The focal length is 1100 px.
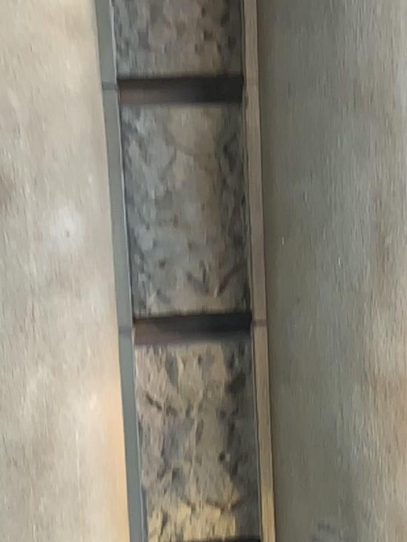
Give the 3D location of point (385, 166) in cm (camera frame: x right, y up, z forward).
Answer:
(28, 16, 170)

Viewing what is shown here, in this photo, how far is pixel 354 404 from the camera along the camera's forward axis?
1752 mm

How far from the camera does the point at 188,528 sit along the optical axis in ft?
8.02

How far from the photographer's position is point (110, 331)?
6.03 feet

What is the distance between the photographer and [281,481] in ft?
6.09

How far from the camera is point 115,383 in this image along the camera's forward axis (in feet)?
6.06

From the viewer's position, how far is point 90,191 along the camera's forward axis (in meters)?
1.81

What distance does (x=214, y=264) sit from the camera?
2.37 metres

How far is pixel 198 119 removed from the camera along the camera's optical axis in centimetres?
234

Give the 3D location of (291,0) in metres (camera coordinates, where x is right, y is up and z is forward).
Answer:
(0.14, 0.43, 1.75)

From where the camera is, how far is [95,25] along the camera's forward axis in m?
1.84
